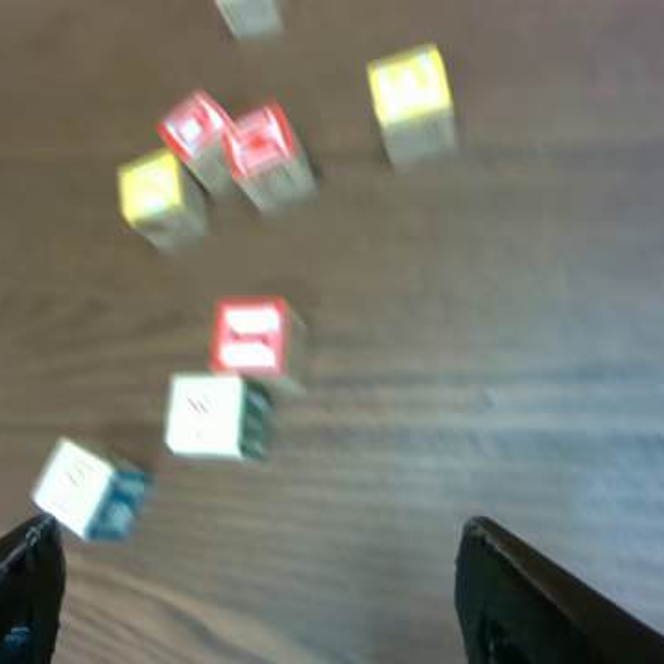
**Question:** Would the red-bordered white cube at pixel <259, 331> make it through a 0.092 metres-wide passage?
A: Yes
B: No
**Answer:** A

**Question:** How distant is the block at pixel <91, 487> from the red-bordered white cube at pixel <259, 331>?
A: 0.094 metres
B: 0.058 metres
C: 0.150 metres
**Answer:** A

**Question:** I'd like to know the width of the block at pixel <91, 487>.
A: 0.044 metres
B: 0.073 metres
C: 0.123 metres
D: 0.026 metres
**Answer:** A

